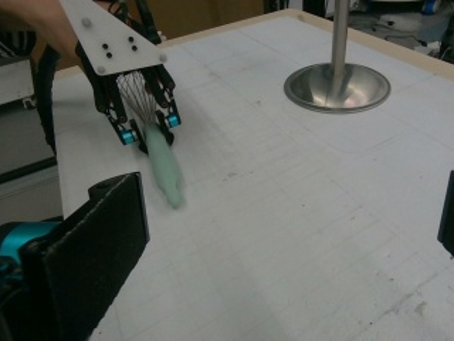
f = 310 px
<question>Seen through the front of a slide of this image, which side holds the whisk, left or right?</question>
<answer>left</answer>
<question>Is a right pan the correct fix for the whisk being off-centre?</question>
<answer>no</answer>
